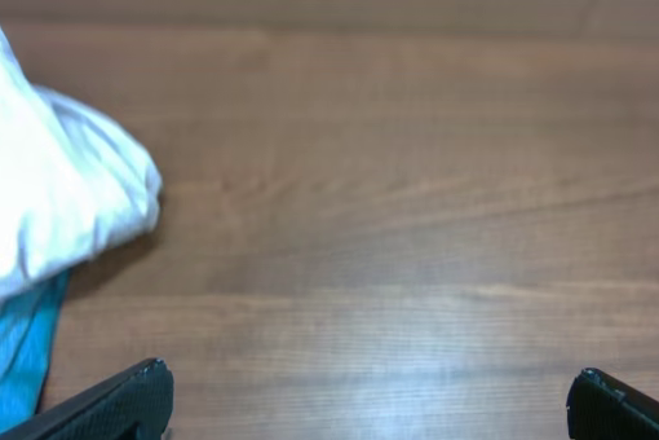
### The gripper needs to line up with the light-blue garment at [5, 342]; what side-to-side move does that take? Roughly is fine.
Left by 10 in.

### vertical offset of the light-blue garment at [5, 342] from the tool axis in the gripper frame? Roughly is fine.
Down by 5 in.

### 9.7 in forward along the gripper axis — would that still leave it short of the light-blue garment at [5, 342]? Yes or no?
No.

